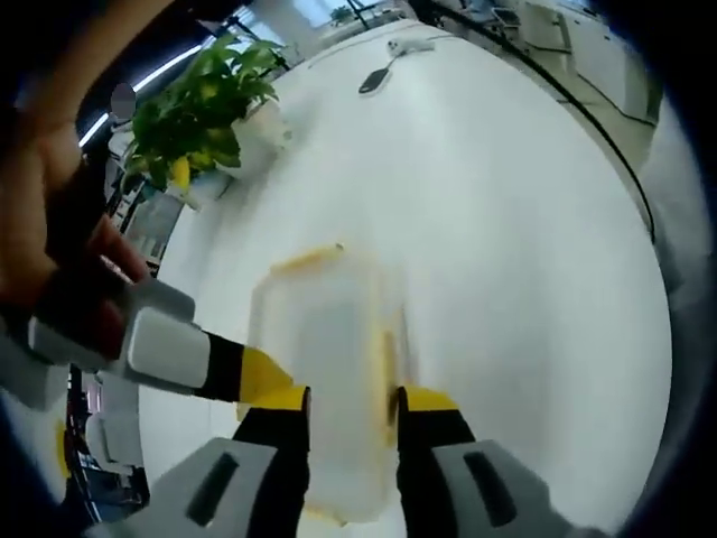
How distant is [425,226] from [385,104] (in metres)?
0.275

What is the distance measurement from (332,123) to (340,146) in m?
0.100

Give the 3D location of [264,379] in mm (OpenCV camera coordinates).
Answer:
(-40, 45, 92)

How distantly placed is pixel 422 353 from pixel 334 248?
14.3 cm

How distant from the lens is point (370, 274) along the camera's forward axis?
8.61 inches

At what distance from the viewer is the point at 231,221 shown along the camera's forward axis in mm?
429

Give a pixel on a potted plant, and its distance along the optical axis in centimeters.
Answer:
(213, 107), 26.6 centimeters

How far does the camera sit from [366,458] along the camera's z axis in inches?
5.85

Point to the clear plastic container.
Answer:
[331,370]

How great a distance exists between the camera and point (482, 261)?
172 millimetres

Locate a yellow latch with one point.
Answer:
(308, 260)

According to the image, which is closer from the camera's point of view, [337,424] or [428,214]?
[337,424]

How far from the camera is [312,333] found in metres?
0.221

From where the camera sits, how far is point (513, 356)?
0.445 ft

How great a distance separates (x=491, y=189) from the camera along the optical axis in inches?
7.37

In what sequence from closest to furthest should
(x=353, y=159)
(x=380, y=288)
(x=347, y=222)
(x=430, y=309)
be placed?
(x=430, y=309) → (x=380, y=288) → (x=347, y=222) → (x=353, y=159)

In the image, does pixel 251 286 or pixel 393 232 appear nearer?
pixel 393 232

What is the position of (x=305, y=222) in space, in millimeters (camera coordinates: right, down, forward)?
(-65, -71, 297)

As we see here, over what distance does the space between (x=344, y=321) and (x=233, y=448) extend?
0.529ft

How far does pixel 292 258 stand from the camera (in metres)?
0.281
